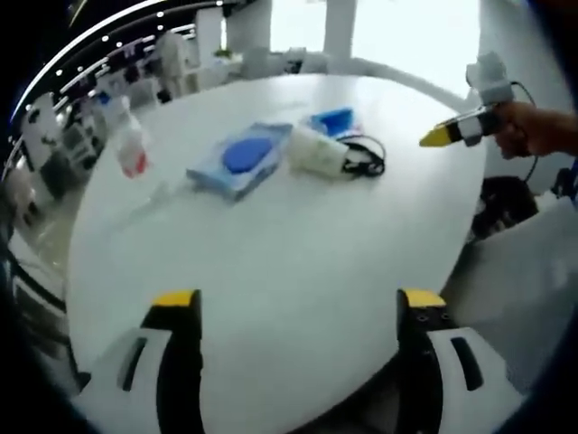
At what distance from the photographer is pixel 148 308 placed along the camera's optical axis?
144mm

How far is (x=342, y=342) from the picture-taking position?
0.144m

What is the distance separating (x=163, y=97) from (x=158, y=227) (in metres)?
2.354

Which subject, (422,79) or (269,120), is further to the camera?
(422,79)

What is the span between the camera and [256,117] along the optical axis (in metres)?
0.464

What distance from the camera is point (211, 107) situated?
0.547m

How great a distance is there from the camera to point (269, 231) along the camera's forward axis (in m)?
0.224

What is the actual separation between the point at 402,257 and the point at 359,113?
1.652ft

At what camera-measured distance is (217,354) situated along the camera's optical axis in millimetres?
128

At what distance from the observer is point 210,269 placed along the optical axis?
0.187 metres

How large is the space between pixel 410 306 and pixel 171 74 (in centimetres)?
272.4

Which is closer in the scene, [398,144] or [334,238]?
[334,238]

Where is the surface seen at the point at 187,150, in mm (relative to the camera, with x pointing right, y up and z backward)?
(-235, 134, -349)

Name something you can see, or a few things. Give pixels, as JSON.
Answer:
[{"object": "red label", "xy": [133, 149]}]

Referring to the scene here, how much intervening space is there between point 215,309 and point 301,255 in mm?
108

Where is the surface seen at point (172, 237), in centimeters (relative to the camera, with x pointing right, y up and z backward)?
(-16.0, -3.2, -20.9)

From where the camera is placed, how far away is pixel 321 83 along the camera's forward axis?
0.840m

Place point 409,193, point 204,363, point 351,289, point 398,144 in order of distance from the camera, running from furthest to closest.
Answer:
1. point 398,144
2. point 409,193
3. point 351,289
4. point 204,363
